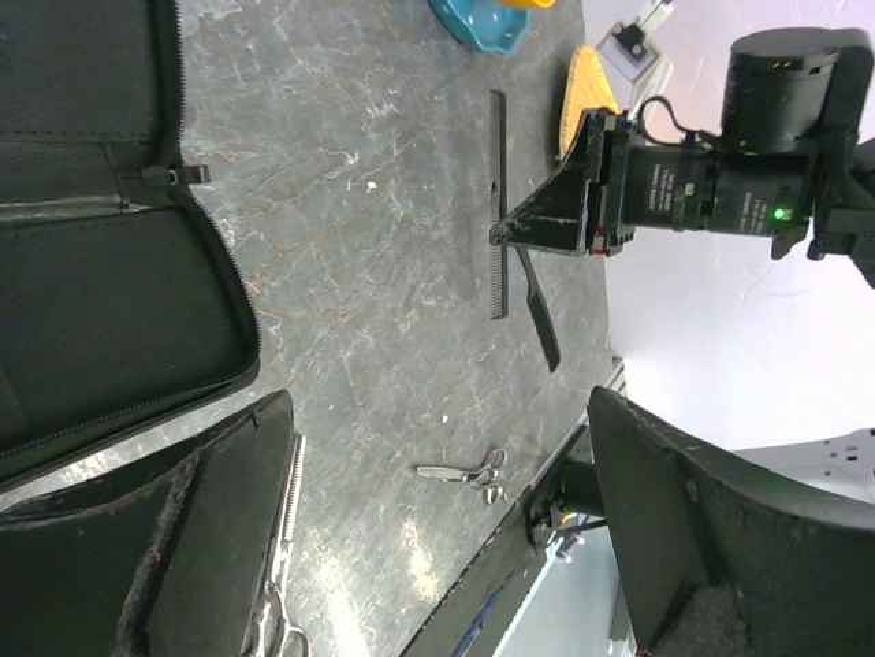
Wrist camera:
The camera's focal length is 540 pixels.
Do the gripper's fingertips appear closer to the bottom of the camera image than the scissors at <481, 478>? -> No.
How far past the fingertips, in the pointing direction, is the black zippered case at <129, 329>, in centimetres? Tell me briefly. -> 6.3 cm.
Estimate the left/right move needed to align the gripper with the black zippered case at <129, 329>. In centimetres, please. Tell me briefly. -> 13.2 cm to the left, more or less.
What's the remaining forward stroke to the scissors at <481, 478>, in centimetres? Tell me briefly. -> Estimated 13.7 cm.
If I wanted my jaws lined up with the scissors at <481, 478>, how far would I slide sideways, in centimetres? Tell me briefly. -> 3.7 cm to the right, roughly.
